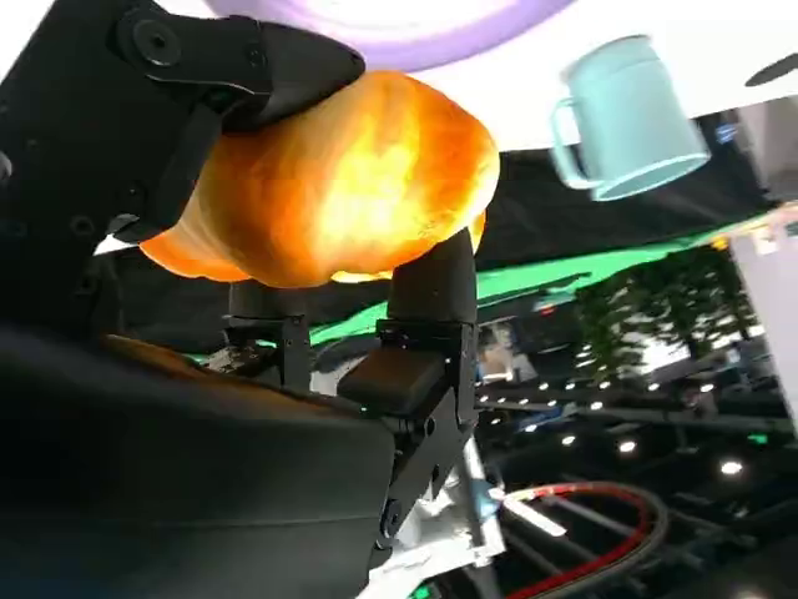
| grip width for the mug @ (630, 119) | 0.09 metres |
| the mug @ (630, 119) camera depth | 0.33 metres |
